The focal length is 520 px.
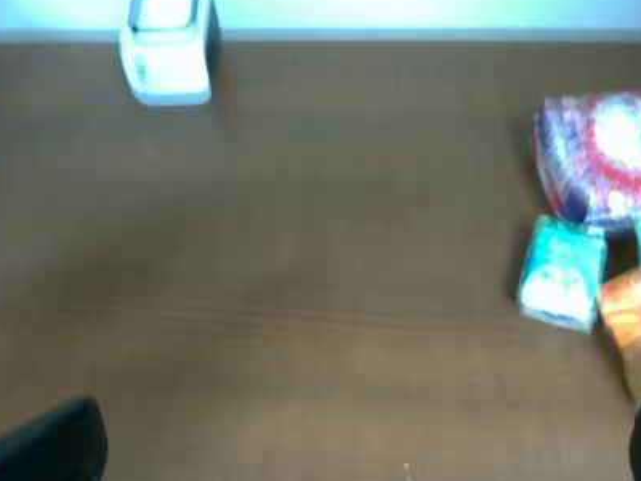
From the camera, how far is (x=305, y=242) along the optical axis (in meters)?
0.45

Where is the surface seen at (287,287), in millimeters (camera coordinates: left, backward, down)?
(26, -428, 38)

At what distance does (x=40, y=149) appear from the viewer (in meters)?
0.56

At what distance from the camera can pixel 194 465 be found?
349 millimetres

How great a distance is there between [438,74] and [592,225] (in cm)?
27.2

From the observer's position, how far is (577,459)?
324 mm

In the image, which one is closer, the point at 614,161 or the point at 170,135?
the point at 614,161

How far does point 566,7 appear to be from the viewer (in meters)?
0.59

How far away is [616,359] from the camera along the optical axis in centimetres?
36.2

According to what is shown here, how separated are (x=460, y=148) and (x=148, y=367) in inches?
13.60

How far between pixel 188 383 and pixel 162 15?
40.1cm

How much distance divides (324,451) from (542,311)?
195mm

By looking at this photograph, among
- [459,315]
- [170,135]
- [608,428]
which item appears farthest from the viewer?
[170,135]

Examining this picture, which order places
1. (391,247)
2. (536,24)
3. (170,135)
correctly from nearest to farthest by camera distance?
(391,247) < (170,135) < (536,24)

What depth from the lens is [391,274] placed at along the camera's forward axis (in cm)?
42.6

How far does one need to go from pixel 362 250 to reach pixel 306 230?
0.06m

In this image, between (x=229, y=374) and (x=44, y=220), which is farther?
(x=44, y=220)

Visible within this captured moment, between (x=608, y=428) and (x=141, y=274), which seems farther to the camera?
(x=141, y=274)

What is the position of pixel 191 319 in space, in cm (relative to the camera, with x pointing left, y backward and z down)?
(10.0, -41.8, 6.2)

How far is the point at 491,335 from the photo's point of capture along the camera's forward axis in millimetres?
383

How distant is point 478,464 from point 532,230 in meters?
0.21

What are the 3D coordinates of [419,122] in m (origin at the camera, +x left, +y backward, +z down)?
(-0.104, -0.540, -0.124)

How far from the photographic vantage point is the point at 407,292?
414 millimetres
